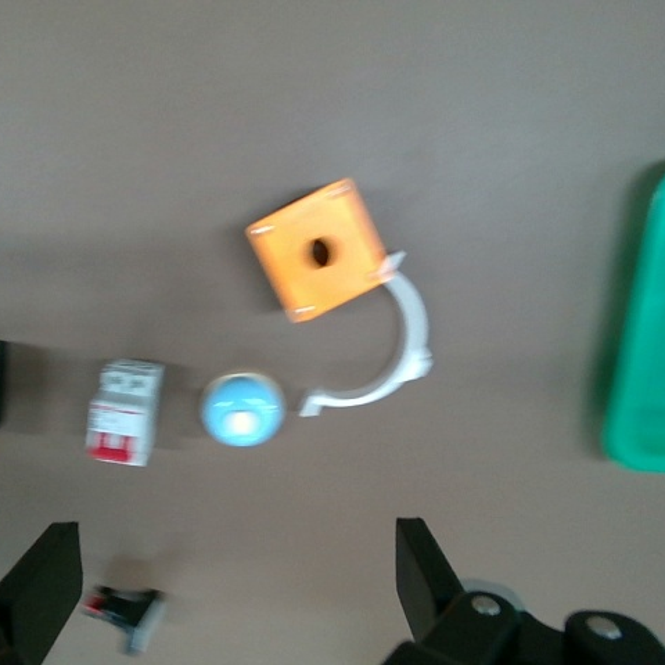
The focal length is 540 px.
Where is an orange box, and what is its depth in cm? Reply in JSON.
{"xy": [320, 252], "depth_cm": 38.5}
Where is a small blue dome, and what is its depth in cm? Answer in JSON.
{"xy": [244, 405], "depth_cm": 42.6}
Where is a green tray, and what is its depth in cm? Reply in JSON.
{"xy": [660, 419], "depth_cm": 47.7}
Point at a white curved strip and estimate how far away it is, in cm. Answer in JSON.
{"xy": [413, 360], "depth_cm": 44.6}
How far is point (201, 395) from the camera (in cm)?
46.3
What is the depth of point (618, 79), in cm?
41.1
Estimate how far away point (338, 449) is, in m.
0.478
